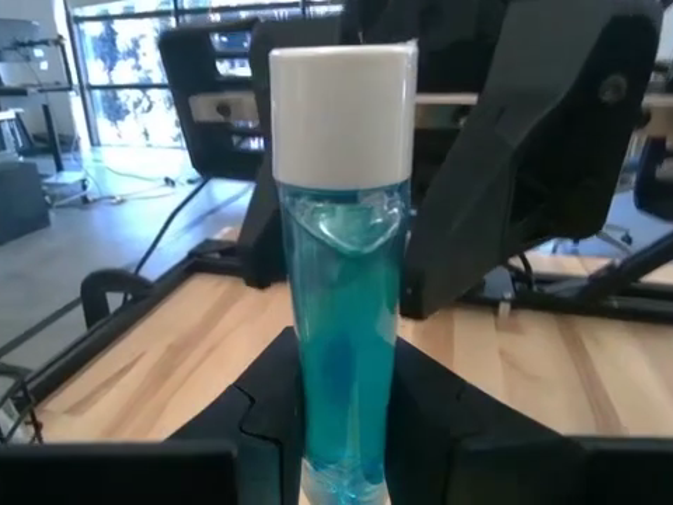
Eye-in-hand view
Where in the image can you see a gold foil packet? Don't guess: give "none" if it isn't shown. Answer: none
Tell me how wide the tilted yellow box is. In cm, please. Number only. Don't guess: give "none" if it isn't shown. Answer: none
